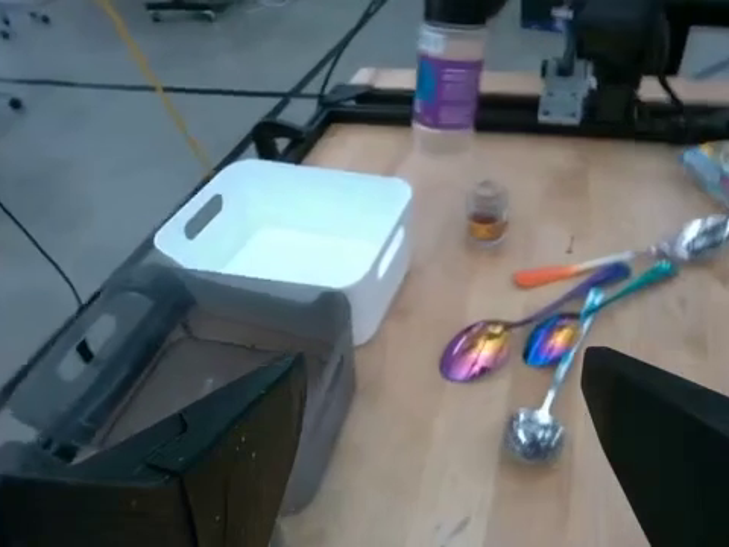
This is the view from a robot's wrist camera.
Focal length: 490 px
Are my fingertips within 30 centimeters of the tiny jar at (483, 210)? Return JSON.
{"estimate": false}
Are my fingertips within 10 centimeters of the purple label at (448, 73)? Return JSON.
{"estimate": false}
